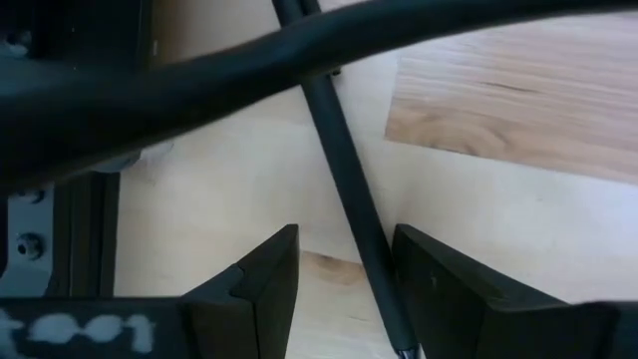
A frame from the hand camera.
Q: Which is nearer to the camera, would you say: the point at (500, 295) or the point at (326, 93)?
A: The point at (500, 295).
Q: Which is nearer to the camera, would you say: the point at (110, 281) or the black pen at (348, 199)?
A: The black pen at (348, 199).
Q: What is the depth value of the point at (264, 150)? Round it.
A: 4 inches.
